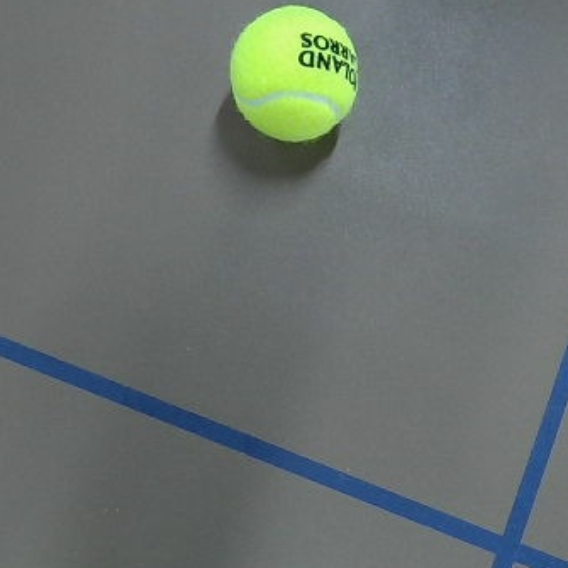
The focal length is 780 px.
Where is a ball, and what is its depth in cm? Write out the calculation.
Pixel: (292, 58)
Endpoints: (294, 5), (294, 141)
Size in pixels = 141 − 5 = 136 px
Actual size ≈ 6.7 cm
Distance = focal length × actual size ÷ size in pixels = 780 × 6.7 ÷ 136 = 38.4 cm
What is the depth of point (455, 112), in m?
0.450
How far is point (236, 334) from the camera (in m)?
0.424
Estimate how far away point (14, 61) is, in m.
0.445
